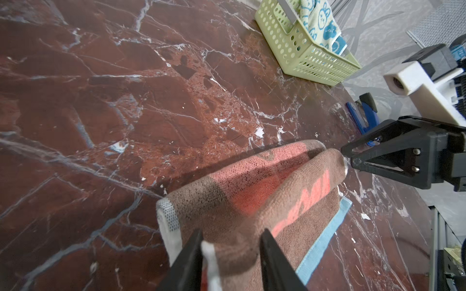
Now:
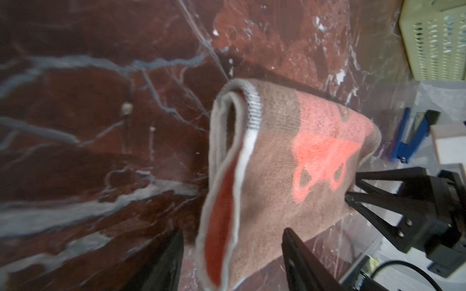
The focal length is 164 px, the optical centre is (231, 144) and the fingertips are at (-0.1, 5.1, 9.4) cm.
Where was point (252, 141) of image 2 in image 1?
[178, 237]
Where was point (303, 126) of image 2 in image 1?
[229, 192]
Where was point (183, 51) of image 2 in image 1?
[124, 204]
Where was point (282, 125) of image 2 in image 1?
[205, 206]
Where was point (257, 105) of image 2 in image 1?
[172, 212]
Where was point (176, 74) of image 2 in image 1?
[124, 221]
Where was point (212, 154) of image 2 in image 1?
[171, 259]
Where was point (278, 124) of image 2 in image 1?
[199, 209]
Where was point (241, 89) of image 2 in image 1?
[161, 207]
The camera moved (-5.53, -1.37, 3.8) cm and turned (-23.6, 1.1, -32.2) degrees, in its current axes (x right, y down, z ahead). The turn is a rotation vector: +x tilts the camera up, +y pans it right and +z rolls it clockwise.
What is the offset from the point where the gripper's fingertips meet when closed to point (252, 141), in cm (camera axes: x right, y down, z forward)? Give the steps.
In image 1: (178, 237)
Lens distortion: small
Corrected for the turn = (178, 237) rotated by (23.6, -1.1, 32.2) degrees = (159, 127)
Parallax in x = 159 - 252 = -93 px
Pixels from centre = 159 - 231 = -72 px
Depth = (focal length × move right - pixels from centre × move ahead) / parallax = (164 × (-5.53) - (-72) × 3.8) / (-93) = (-906.92 - (-273.6)) / (-93) = -633.32 / (-93) = 6.8 cm
Right of the camera = (x - centre x) × depth / focal length = (252 - 231) × 6.8 / 164 = 0.9 cm
Down from the camera = (y - centre y) × depth / focal length = (141 - 144) × 6.8 / 164 = -0.1 cm
From the fingertips = (right, down, depth) - fingertips = (0.9, -0.1, 6.8) - (-0.1, 5.1, 9.4) = (1.0, -5.2, -2.6) cm
If I closed now, would that point be between the fingertips? no
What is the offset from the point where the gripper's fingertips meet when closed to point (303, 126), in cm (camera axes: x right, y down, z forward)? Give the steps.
In image 1: (229, 192)
Lens distortion: small
Corrected for the turn = (229, 192) rotated by (23.6, -1.1, 32.2) degrees = (220, 117)
Parallax in x = 220 - 303 = -83 px
Pixels from centre = 220 - 231 = -11 px
Depth = (focal length × move right - pixels from centre × move ahead) / parallax = (164 × (-5.53) - (-11) × 3.8) / (-83) = (-906.92 - (-41.8)) / (-83) = -865.12 / (-83) = 10.4 cm
Right of the camera = (x - centre x) × depth / focal length = (303 - 231) × 10.4 / 164 = 4.6 cm
Down from the camera = (y - centre y) × depth / focal length = (126 - 144) × 10.4 / 164 = -1.1 cm
From the fingertips = (right, down, depth) - fingertips = (4.6, -1.1, 10.4) - (-0.1, 5.1, 9.4) = (4.7, -6.2, 1.0) cm
If I closed now, would that point be between the fingertips? no
